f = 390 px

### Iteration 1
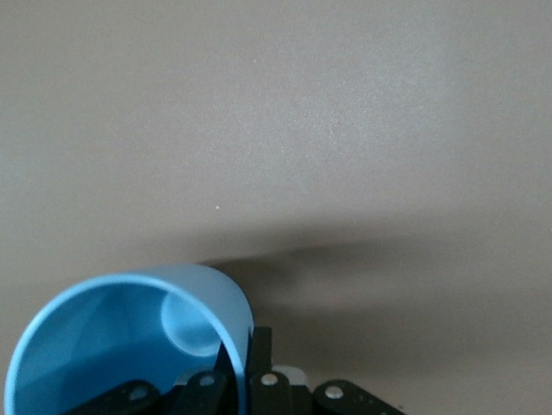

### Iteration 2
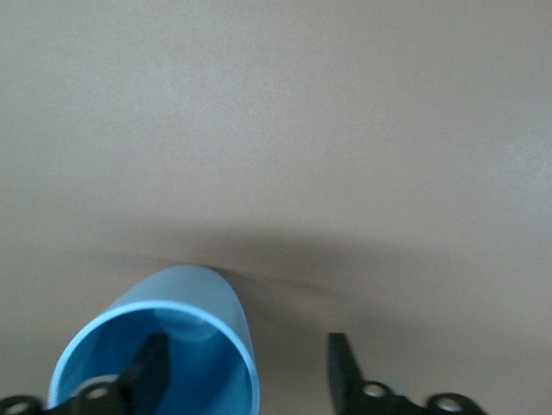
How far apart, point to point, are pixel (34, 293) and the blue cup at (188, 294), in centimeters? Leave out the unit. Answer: 13.3
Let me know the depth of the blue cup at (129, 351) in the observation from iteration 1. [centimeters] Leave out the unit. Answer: 18.3
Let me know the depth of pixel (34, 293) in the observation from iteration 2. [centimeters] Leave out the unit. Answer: 23.6
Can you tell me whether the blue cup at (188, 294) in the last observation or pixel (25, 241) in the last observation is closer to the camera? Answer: blue cup at (188, 294) in the last observation
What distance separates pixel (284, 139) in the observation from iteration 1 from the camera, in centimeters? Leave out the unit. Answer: 20.2
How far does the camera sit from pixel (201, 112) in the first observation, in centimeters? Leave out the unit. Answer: 20.4
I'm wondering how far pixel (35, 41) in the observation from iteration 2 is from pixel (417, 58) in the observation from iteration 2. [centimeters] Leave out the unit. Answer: 22.3
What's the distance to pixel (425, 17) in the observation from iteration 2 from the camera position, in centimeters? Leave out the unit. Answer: 23.2
